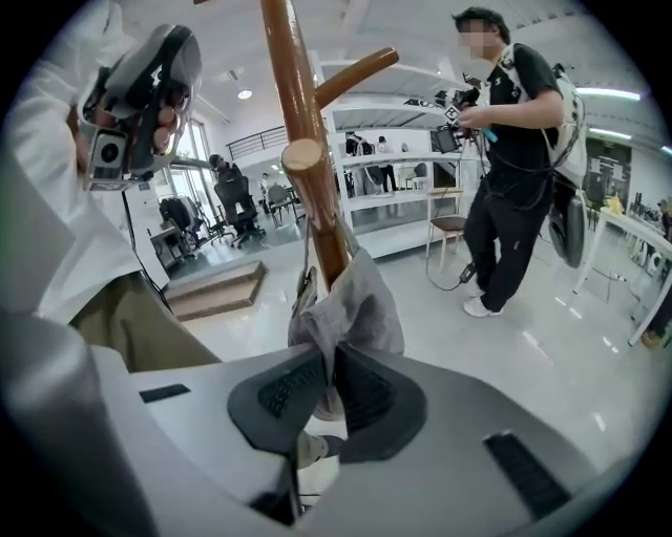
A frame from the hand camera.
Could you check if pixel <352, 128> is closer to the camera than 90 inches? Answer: Yes
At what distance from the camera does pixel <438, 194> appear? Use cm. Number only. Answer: 136.7
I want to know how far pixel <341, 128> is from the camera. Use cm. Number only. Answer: 141.0
